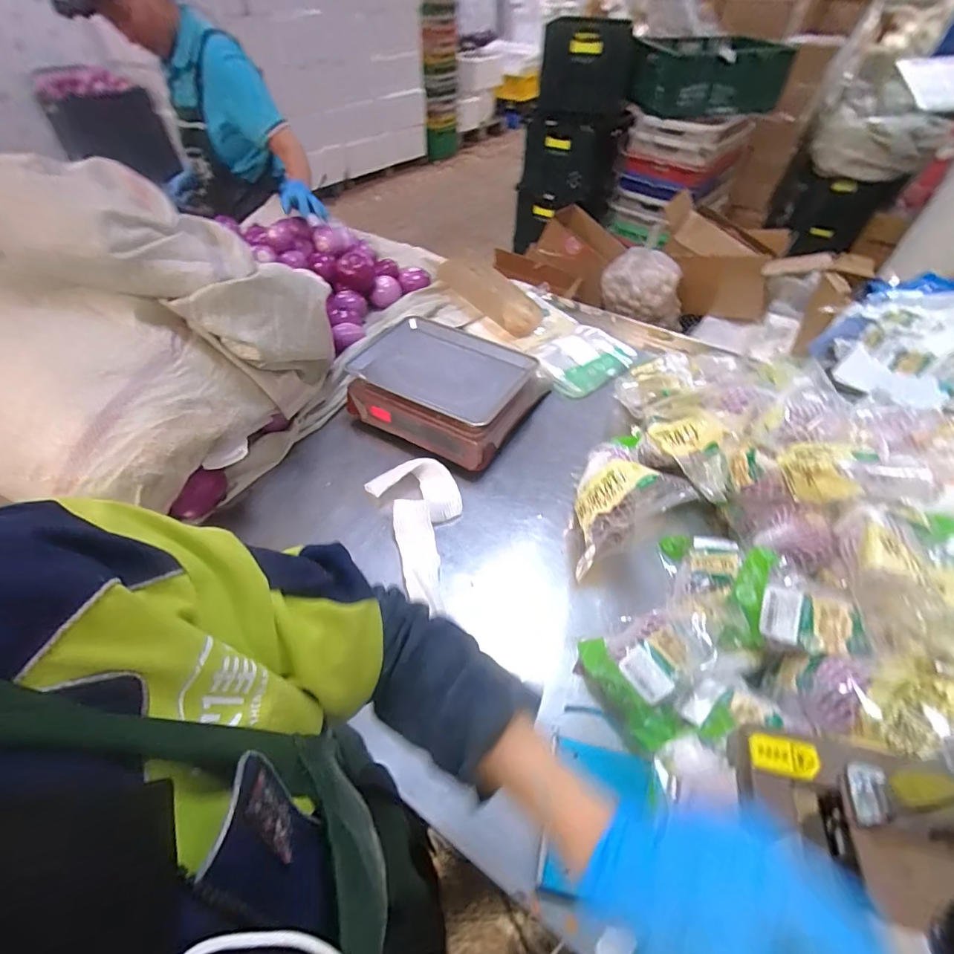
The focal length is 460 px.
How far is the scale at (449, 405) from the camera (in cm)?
96.5
